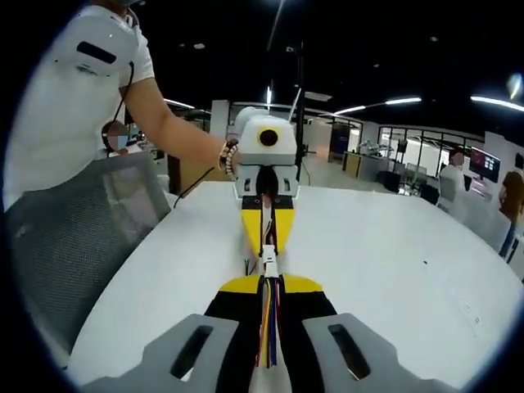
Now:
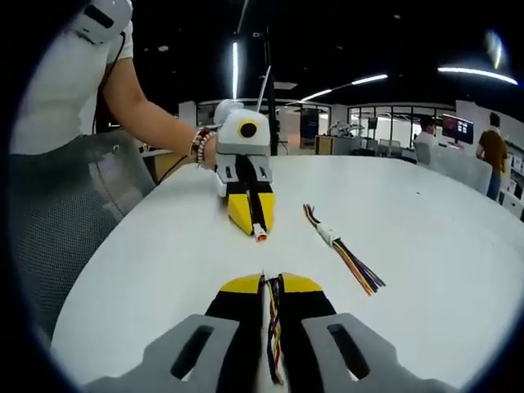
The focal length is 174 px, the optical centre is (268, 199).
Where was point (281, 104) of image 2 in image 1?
[314, 114]
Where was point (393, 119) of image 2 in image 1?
[423, 143]
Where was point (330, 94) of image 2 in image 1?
[363, 111]
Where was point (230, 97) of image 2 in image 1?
[264, 100]
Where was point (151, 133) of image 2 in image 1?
moved
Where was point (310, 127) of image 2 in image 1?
[340, 141]
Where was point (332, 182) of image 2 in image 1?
[342, 236]
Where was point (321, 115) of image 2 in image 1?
[352, 131]
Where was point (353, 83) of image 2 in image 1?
[386, 102]
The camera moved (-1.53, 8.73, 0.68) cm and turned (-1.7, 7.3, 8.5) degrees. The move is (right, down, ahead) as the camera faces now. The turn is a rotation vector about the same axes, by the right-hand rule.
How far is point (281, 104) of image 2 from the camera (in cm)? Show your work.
Same point in image 1: (314, 114)
Lens distortion: too large to triangulate
Estimated depth: about 537.6 cm
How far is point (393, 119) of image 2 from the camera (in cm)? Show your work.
Same point in image 1: (423, 143)
Lens distortion: too large to triangulate
Estimated depth: about 435.1 cm
